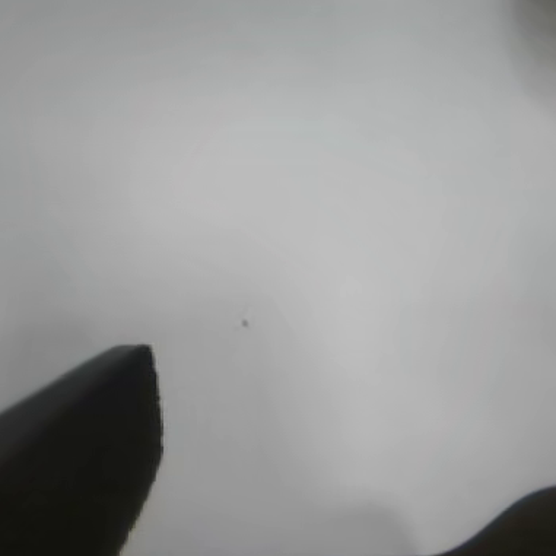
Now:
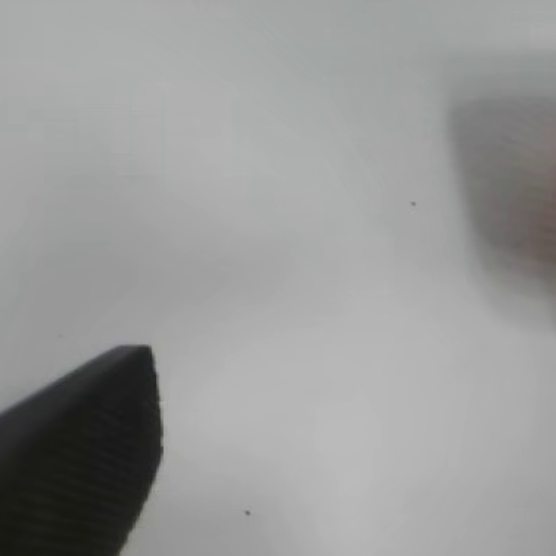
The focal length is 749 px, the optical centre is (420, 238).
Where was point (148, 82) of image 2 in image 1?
out of view
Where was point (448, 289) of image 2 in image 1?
[477, 58]
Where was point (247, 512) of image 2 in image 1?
[243, 323]
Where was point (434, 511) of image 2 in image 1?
[447, 323]
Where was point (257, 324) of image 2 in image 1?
[245, 95]
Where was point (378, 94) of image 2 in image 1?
out of view
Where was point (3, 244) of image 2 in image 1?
out of view
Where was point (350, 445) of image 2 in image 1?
[357, 247]
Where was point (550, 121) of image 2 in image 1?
out of view
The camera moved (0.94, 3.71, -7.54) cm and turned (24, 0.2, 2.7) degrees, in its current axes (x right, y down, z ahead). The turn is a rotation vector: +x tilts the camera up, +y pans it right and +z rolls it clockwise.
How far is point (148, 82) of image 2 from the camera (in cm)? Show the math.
Same point in image 1: out of view, so can't triangulate
Depth by eye ~ 54.1 cm
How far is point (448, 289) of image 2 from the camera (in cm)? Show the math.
Same point in image 1: (477, 58)
Lens distortion: small
Without the rotation = (477, 58) rotated by (-24, -0.2, -2.7) degrees = (473, 374)
Parallax in y = 374 - 289 = 85 px
Pixels from centre = 374 - 238 = 136 px
Depth = (focal length * move down - pixels from centre * move ahead) / parallax = (749 * 3.71 - 136 * (-7.54)) / 85 = (2778.79 - (-1025.44)) / 85 = 3804.23 / 85 = 44.8 cm
